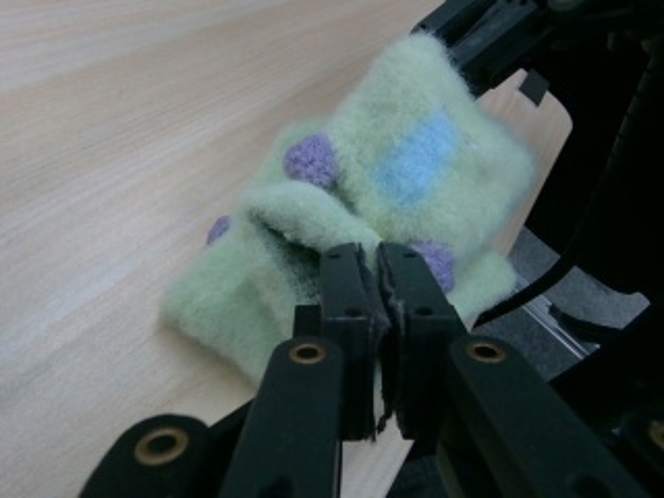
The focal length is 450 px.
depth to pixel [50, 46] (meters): 0.177
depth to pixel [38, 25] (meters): 0.179
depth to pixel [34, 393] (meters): 0.118
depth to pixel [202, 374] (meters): 0.135
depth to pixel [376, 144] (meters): 0.137
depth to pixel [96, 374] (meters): 0.126
